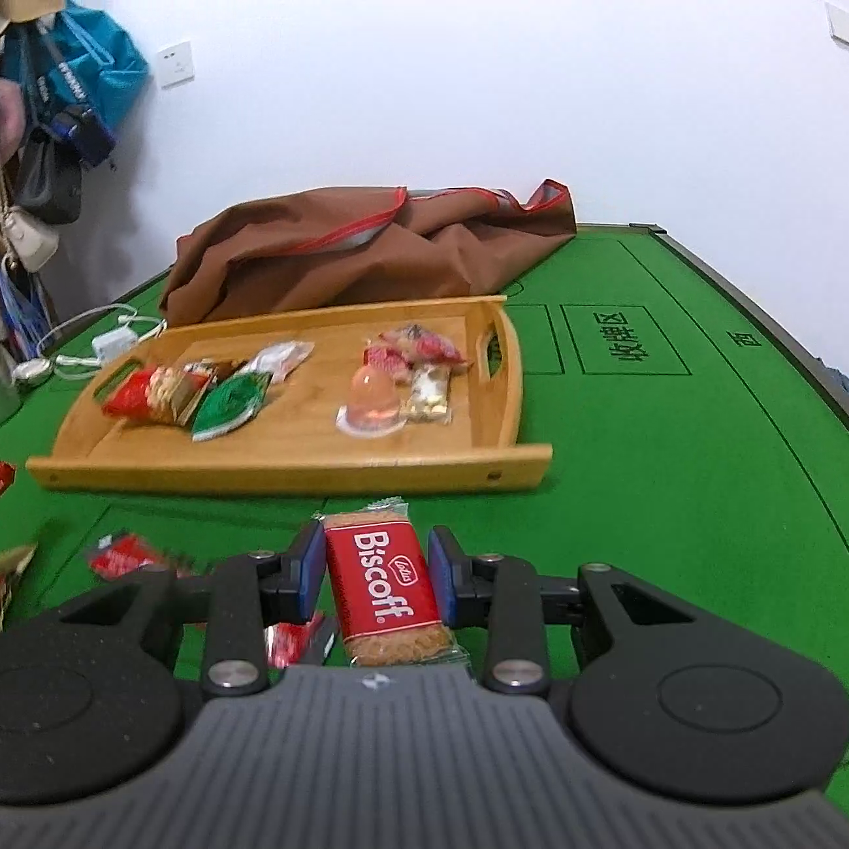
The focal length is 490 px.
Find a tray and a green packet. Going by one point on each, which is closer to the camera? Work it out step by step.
Tray: pixel (106, 461), depth ≈ 30.1 cm
Green packet: pixel (236, 399), depth ≈ 34.3 cm
Compare the depths: 30.1 < 34.3
Answer: tray
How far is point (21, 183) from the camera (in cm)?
62.7
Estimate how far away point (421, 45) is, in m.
0.69
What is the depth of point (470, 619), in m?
0.09
